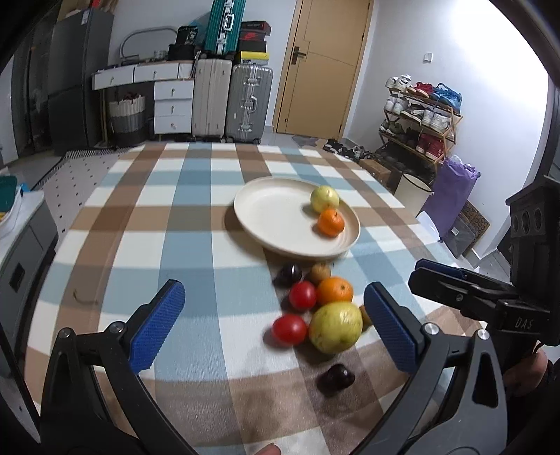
(1) Roughly how much farther back than the cream plate at [273, 210] is the point at [229, 118]?
[a] 155.2 cm [b] 223.5 cm
Solution: a
(2) Need depth of the yellow-green fruit at [324, 198] from the camera.
[a] 87.8 cm [b] 42.7 cm
Solution: b
(3) Can you tell how far the shoe rack at [419, 115] is from the camera?
[a] 211.1 cm [b] 414.4 cm [c] 150.7 cm [d] 295.8 cm
Solution: c
(4) Compared with the purple bag at [452, 195], is the orange at [330, 222] closer to the camera?
[a] Yes [b] No
Solution: a
(5) Distance between the orange at [330, 222] and the cream plate at [273, 210] please
[a] 11.9 cm [b] 38.3 cm [c] 21.4 cm [d] 6.7 cm
Solution: a
(6) How far would I have to move to get from the yellow-green fruit at [324, 198] to the white bin at [412, 188] in a straight line?
[a] 143.5 cm [b] 311.6 cm
Solution: a
(7) So how far away from us is the large green-yellow fruit at [336, 326] in this picture?
[a] 5.4 cm [b] 20.0 cm [c] 10.4 cm [d] 38.5 cm
Solution: b
(8) Guess how far the white bin at [412, 188] is from the lens.
[a] 144.1 cm [b] 66.3 cm
Solution: a
